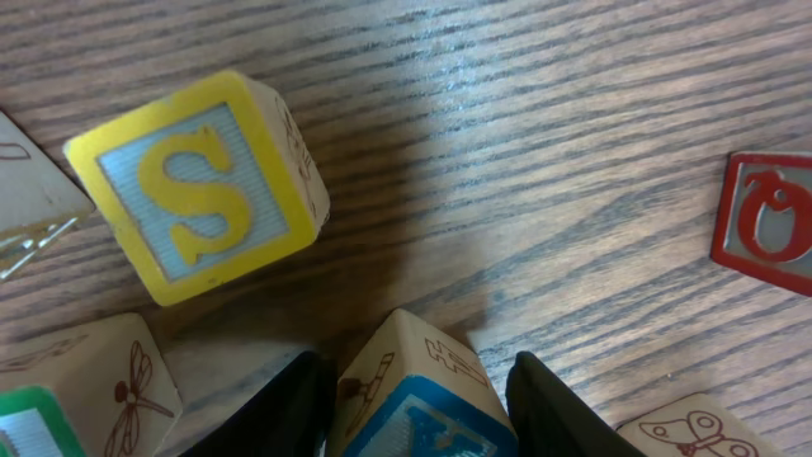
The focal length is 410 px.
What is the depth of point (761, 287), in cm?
11.6
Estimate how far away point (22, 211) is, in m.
0.07
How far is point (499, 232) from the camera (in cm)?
10.5
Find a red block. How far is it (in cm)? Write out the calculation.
Location: (763, 236)
Edge pixels: (761, 152), (761, 279)
Span in pixels = 279 − 152 = 127 px
Physical span ≈ 3.0 cm
Distance = focal length × physical span / span in pixels = 410 × 3.0 / 127 = 9.7 cm
